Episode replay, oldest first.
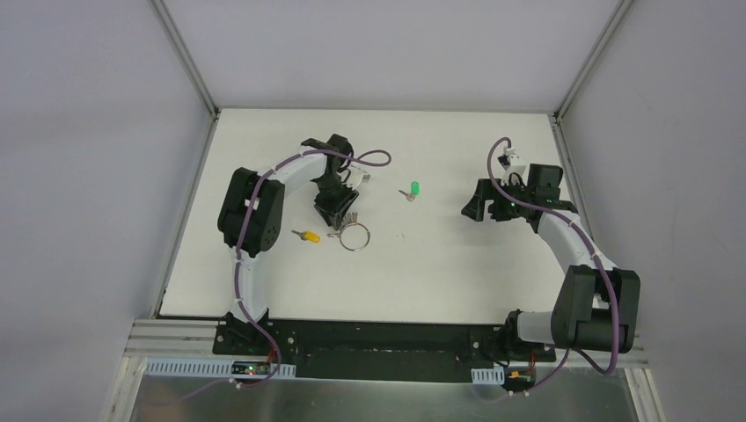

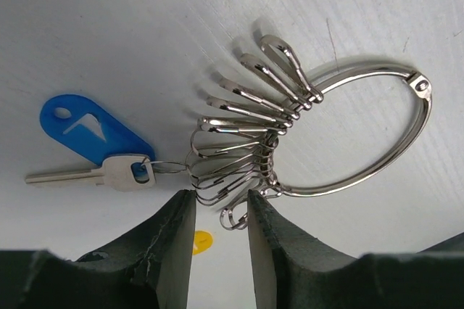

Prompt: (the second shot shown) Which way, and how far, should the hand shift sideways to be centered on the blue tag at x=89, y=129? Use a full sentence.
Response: Centering the tool tip on the blue tag at x=89, y=129 calls for a sideways translation of 4.9 cm to the left.

